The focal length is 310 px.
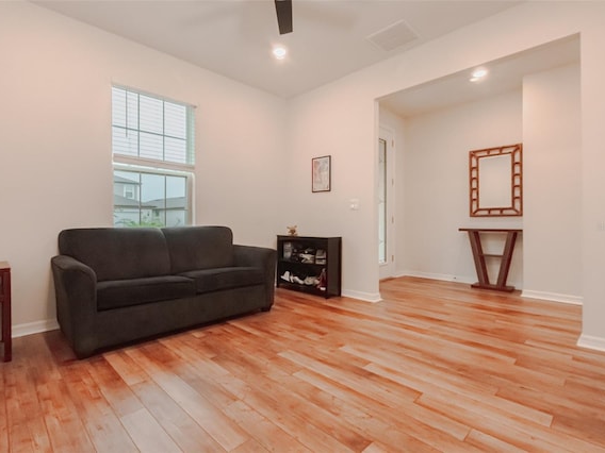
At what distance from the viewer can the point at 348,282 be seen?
4066 millimetres

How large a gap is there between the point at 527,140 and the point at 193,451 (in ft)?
16.1

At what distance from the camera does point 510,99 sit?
180 inches

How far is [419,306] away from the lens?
3.58 metres

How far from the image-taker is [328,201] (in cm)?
429

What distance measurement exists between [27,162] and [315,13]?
287cm

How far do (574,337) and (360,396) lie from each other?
2125 mm

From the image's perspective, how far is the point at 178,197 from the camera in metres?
3.69

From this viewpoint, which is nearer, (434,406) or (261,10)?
(434,406)

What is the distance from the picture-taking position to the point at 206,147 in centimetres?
384

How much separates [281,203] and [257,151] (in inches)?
34.6

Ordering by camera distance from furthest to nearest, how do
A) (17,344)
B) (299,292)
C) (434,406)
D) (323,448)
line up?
1. (299,292)
2. (17,344)
3. (434,406)
4. (323,448)

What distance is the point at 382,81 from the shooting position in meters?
3.69

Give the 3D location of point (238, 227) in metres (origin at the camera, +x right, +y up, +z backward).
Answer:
(-0.90, -0.01, -4.21)

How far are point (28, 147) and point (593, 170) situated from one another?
4.62m

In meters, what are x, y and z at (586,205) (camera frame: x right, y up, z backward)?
(2.20, 0.16, -2.44)

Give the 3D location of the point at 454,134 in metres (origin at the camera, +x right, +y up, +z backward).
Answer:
(2.50, 1.53, -5.15)

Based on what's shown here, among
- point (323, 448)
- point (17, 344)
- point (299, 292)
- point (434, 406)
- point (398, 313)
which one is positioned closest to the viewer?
point (323, 448)

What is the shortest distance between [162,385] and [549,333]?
3.11 metres

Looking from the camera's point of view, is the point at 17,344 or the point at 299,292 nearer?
the point at 17,344

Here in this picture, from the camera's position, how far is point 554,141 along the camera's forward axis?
394 cm

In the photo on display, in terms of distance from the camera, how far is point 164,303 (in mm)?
2538

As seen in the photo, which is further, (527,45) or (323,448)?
(527,45)
